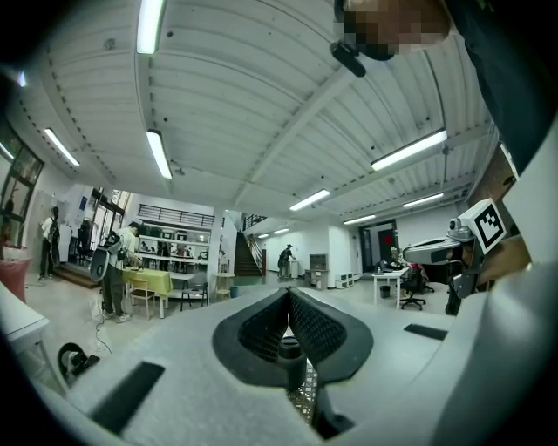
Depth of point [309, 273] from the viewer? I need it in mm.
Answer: Roughly 4918 mm
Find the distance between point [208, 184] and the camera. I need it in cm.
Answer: Roughly 297.7 cm
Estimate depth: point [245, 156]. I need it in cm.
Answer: Roughly 215.9 cm
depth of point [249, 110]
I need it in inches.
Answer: Roughly 52.2 in
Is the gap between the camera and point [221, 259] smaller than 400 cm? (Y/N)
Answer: N
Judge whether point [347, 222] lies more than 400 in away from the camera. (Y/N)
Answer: N
